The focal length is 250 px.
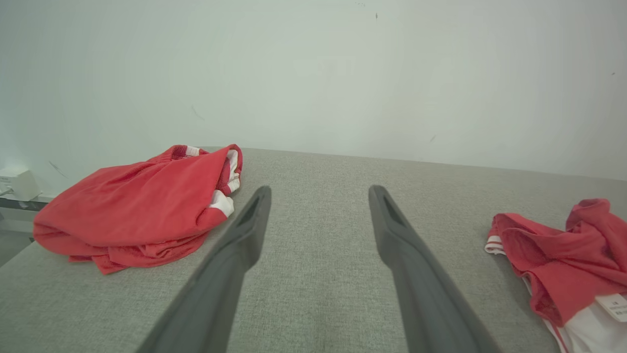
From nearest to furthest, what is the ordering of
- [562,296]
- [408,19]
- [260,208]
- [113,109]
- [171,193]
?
[260,208] → [562,296] → [171,193] → [408,19] → [113,109]

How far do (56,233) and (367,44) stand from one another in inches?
22.17

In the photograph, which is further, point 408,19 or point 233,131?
point 233,131

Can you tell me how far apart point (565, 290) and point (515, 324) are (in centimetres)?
4.8

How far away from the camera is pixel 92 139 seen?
63.2cm

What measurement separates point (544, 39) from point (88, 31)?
0.979 m

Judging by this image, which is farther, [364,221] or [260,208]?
[364,221]

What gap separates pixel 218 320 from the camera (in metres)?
0.060

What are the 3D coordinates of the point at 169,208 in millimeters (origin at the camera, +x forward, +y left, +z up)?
(233, 138, -31)

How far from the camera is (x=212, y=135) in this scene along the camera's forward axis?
2.001 ft

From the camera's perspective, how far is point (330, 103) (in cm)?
56.3

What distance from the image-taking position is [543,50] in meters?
0.491

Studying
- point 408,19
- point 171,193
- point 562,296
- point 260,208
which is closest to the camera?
point 260,208

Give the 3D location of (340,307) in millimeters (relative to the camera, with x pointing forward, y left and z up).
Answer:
(189, -22, -105)

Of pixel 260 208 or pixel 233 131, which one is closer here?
pixel 260 208

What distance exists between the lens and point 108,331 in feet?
0.556

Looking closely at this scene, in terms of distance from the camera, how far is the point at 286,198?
30.7cm

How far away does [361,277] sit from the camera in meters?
0.212

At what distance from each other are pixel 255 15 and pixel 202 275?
1.851 ft

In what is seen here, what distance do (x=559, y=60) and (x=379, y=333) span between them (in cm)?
69.1

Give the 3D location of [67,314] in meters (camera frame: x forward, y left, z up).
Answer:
(0.179, 0.195, -0.109)

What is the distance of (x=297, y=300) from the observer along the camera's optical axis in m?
0.194

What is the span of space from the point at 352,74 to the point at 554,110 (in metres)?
0.486
